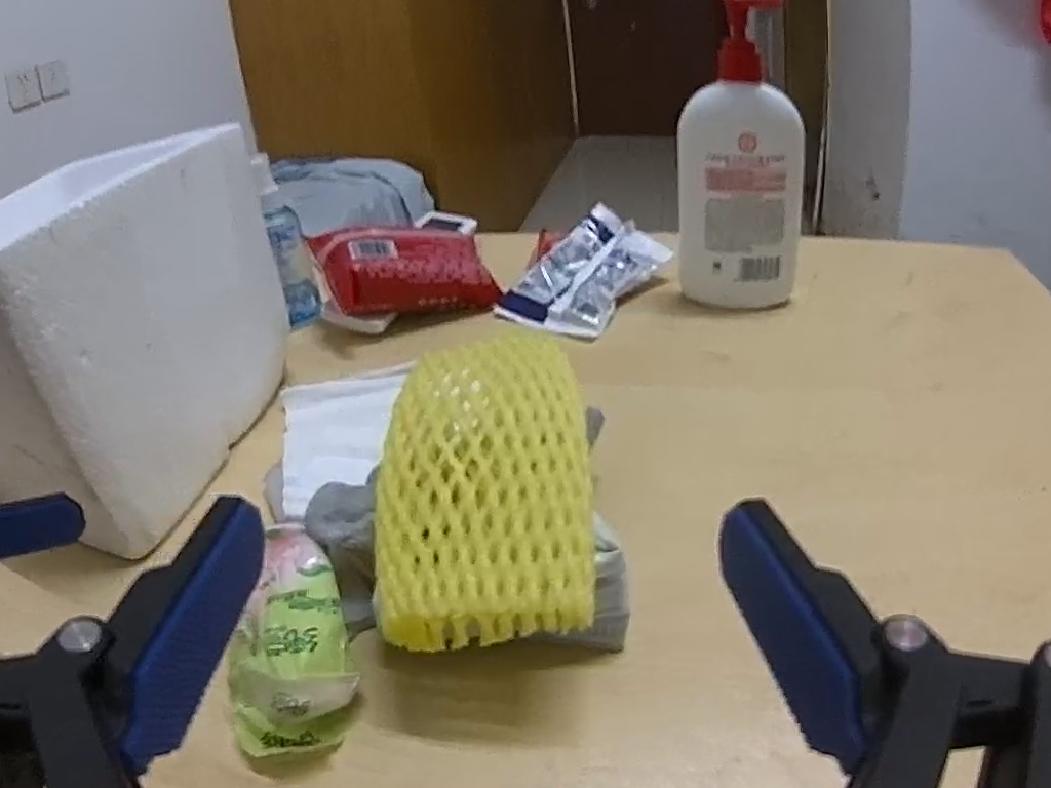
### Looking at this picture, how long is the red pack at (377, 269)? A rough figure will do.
approx. 108 mm

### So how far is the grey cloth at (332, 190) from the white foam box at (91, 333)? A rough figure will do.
approx. 1430 mm

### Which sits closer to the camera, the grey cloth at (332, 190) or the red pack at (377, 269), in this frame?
the red pack

